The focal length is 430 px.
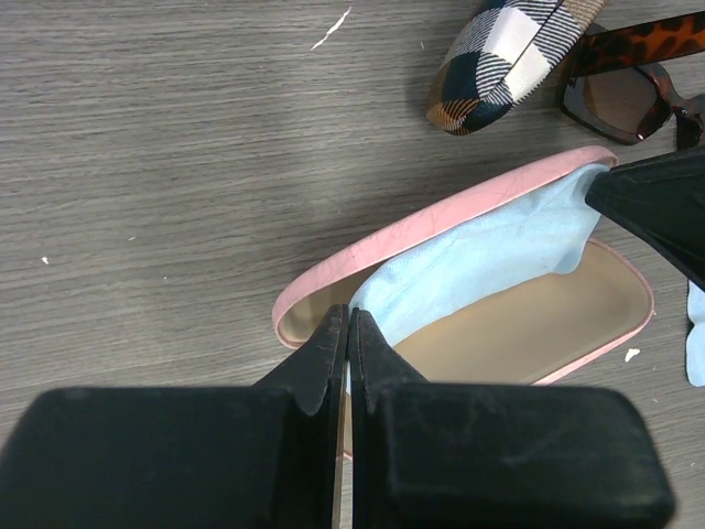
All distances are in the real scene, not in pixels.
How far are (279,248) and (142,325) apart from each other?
0.071 metres

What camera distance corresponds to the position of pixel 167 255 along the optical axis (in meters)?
0.192

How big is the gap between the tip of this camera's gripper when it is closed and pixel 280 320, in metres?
0.029

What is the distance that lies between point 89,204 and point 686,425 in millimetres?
357

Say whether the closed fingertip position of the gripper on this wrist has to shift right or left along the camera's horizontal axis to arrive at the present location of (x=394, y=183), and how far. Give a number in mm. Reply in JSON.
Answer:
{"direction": "right", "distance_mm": 22}

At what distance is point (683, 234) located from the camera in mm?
144

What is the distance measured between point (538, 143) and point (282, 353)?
0.542 ft

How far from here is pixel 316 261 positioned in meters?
0.206

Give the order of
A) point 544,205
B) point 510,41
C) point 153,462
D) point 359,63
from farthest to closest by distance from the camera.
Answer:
1. point 359,63
2. point 544,205
3. point 510,41
4. point 153,462

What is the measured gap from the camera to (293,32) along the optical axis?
186 millimetres

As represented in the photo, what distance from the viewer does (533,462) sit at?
0.031m

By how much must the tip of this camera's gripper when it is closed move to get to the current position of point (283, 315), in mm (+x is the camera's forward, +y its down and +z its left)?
(11, 2, 23)

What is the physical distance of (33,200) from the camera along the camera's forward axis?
0.178 m

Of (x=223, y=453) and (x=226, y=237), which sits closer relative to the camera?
(x=223, y=453)

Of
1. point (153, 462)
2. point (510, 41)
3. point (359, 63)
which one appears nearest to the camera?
point (153, 462)

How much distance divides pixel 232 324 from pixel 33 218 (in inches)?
3.71

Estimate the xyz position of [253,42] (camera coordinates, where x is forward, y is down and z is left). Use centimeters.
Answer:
(18.4, -9.6, 4.2)

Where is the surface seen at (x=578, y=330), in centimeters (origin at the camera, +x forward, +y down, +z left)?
(18.5, 2.8, -9.8)

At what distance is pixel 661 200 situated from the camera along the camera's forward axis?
0.470 feet

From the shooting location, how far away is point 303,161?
0.645 ft

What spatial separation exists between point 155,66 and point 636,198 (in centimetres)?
19.3

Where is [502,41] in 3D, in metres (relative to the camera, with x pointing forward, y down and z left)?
(0.144, -0.076, -0.051)

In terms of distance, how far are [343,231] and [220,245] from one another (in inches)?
2.23

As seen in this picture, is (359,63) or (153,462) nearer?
(153,462)

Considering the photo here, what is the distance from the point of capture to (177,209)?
0.190m

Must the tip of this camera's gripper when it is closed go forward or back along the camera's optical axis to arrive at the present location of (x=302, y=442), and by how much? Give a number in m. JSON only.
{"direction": "back", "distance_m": 0.103}
